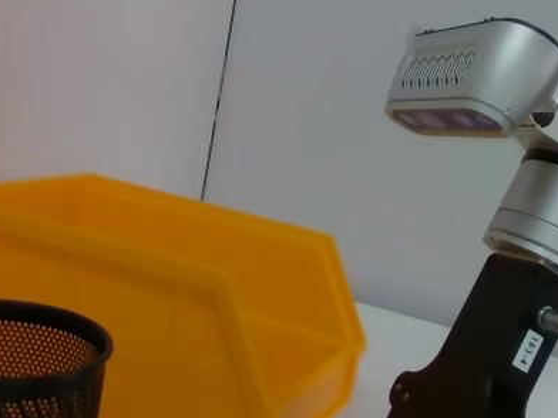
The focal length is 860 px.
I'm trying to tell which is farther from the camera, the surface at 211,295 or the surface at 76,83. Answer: The surface at 76,83 is farther.
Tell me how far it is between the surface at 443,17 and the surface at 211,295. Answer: Approximately 489 millimetres.
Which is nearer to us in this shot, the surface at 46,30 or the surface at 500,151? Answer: The surface at 46,30 is in front.
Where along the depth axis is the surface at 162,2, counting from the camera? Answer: About 757 millimetres from the camera.
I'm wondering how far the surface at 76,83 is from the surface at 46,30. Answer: Approximately 55 millimetres.
